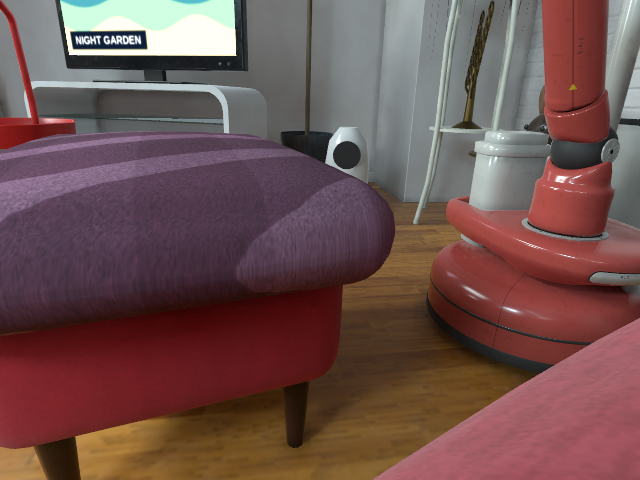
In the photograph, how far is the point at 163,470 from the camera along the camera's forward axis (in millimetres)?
593

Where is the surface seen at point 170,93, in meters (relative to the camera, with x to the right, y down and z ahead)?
(-0.757, -0.742, 1.993)

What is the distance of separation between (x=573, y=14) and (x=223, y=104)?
1207mm

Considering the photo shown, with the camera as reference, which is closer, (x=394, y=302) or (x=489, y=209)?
(x=489, y=209)

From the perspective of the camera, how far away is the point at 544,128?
126.4 centimetres

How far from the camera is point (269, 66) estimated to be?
2408 millimetres

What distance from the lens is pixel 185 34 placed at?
1.710 m

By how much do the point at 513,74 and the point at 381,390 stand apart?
6.408 ft

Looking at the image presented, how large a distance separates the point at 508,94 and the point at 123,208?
2.230 m

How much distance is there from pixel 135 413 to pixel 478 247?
0.898m

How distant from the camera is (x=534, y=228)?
2.804ft

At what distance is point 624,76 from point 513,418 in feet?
3.446

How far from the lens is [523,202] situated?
1.029 meters

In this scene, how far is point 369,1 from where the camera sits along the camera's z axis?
2.376 m

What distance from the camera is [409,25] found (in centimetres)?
205.1

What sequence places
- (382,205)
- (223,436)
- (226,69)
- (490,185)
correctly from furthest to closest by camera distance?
(226,69) > (490,185) > (223,436) > (382,205)

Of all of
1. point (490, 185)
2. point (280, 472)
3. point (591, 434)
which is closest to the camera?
point (591, 434)

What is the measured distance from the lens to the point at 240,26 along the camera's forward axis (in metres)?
1.642

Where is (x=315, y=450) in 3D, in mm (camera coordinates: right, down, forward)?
(-7, 339, 634)

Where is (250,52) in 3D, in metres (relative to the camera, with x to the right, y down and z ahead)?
(-0.418, -1.127, 2.365)

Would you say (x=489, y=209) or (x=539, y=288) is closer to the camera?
(x=539, y=288)

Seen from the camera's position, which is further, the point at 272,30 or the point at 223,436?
the point at 272,30

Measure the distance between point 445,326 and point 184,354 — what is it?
26.07 inches
